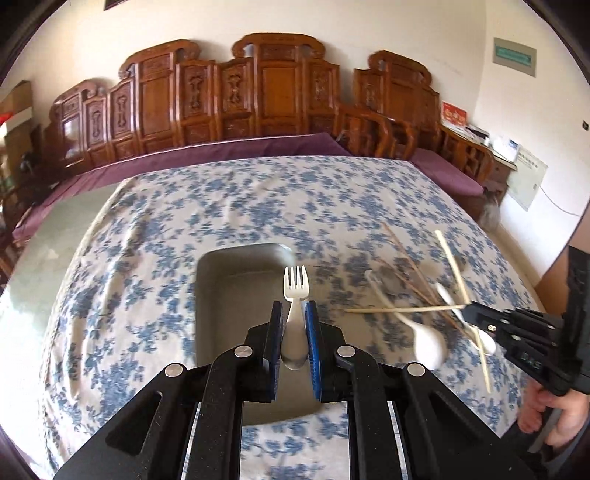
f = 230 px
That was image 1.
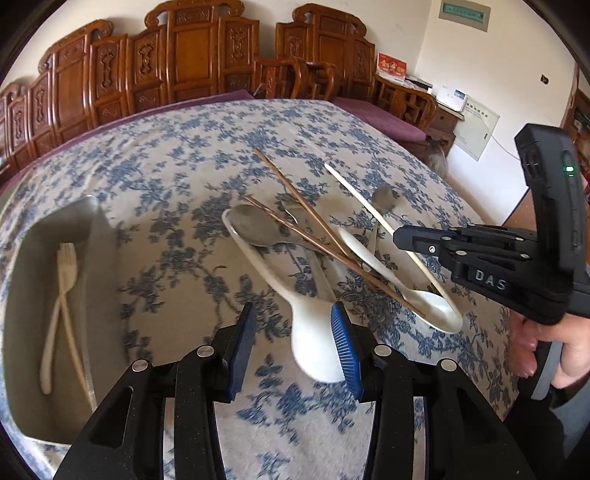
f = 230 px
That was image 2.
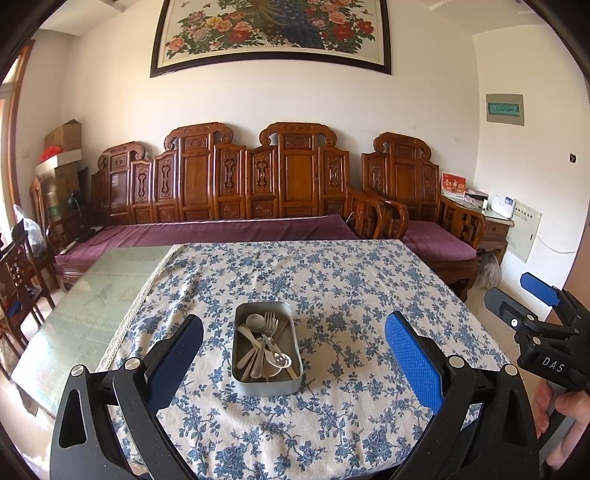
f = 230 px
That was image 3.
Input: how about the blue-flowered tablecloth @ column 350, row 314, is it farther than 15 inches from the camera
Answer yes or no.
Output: Yes.
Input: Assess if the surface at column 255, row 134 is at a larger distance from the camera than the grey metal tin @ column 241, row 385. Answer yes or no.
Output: Yes.
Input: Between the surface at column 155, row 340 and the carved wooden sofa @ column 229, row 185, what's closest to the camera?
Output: surface at column 155, row 340
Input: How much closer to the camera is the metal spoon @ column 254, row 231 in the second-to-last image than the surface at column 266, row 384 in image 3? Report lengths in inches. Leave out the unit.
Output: 4.7
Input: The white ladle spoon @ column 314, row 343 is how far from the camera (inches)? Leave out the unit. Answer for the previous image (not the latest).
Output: 5.4
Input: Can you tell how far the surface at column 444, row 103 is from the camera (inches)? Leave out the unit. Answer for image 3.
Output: 51.8
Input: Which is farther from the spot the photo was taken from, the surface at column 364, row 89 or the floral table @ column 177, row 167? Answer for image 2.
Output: surface at column 364, row 89
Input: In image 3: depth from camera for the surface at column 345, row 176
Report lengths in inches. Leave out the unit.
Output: 58.5
